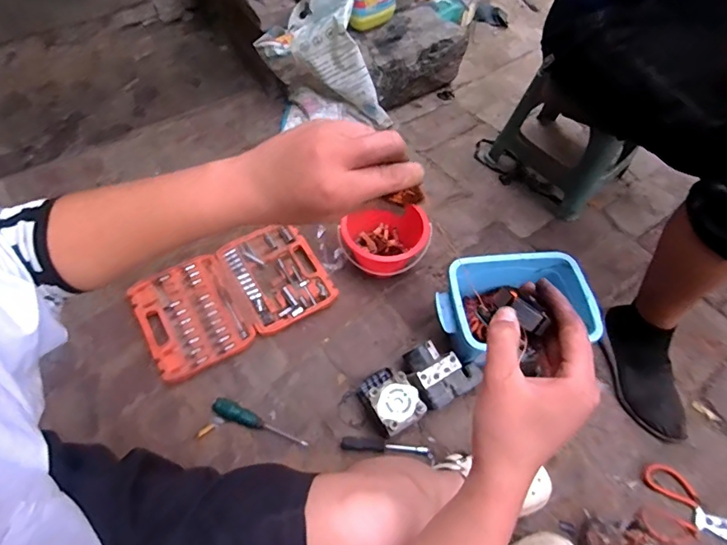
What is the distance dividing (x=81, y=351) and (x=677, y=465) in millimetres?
1163

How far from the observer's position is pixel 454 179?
119.8 cm

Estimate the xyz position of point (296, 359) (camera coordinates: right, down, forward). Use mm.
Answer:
(-137, 178, 943)

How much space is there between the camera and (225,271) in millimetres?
1024

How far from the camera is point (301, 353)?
0.949 meters

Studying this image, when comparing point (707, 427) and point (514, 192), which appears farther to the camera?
point (514, 192)

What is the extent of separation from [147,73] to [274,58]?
17.04 inches

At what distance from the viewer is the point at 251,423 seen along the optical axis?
0.865 meters

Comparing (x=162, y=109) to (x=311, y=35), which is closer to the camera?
(x=311, y=35)

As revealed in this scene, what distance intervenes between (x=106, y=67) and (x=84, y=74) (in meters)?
0.068

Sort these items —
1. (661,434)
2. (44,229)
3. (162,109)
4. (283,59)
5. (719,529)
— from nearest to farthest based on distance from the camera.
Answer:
(44,229) < (719,529) < (661,434) < (283,59) < (162,109)

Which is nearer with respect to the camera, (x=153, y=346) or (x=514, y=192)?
(x=153, y=346)

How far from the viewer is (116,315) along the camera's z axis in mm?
965

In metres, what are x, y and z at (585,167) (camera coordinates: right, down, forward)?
(0.490, -0.232, 1.017)

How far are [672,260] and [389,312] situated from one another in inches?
20.68

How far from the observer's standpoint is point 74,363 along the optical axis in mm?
911

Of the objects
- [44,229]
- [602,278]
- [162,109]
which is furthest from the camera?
[162,109]

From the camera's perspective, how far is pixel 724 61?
2.046 feet

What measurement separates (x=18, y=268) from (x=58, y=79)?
1323 millimetres

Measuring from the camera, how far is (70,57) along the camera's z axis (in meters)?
1.333

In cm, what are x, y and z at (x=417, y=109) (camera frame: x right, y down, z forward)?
(15.6, -46.9, 132.8)

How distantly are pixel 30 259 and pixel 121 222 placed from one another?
66mm

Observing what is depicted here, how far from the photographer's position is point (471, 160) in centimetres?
124.2
